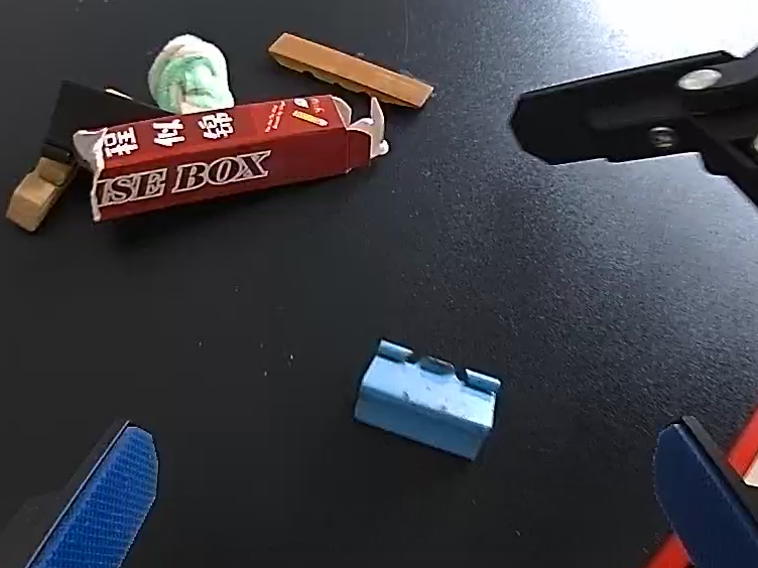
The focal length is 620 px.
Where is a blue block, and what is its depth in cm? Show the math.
Location: (427, 400)
Edges: (361, 377), (494, 423)
Apparent size = √((494 − 361)² + (423 − 377)²) = 141 px
True size ≈ 3.3 cm
Depth = focal length × true size / apparent size = 620 × 3.3 / 141 = 14.5 cm
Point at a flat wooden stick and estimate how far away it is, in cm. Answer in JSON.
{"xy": [349, 69], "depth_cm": 21.0}
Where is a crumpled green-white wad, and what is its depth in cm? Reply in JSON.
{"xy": [187, 73], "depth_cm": 18.5}
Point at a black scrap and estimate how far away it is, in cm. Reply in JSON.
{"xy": [87, 108], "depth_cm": 16.5}
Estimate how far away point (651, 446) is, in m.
0.155
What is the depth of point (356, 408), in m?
0.153
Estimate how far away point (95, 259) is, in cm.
16.6
